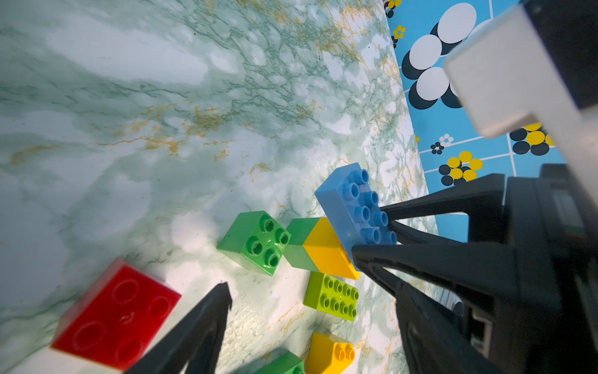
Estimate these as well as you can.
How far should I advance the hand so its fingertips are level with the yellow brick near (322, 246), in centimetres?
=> 5.6
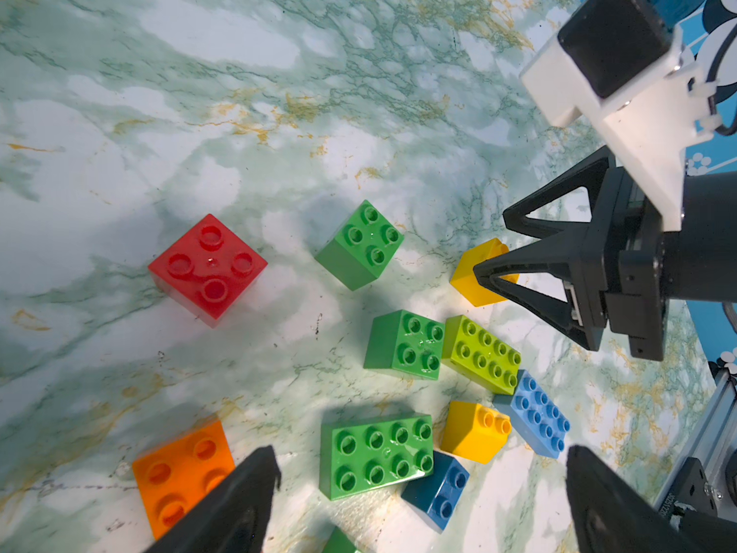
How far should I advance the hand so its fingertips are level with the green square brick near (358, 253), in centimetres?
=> 10.5
